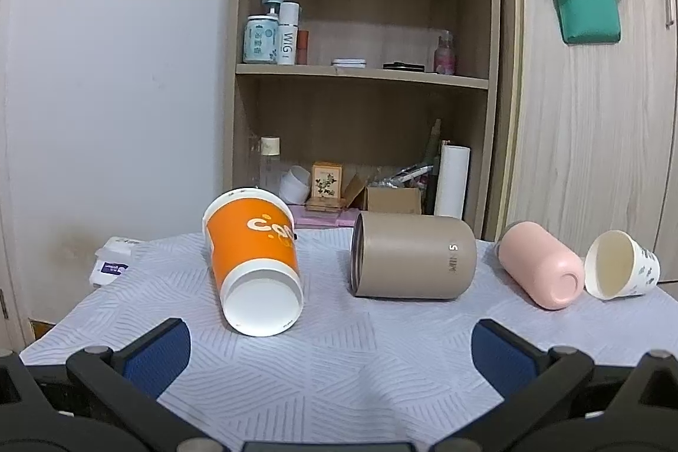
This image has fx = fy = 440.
[request] Is the paper cup at (247, 224) narrow enough for a parallel gripper with a 2 inches stroke?
Options: Yes | No
[reply] No
[request] For the beige MINISO cup at (401, 256), the stationary target, which direction must the paper cup at (247, 224) be moved horizontally in the image?
Options: right | left
[reply] right
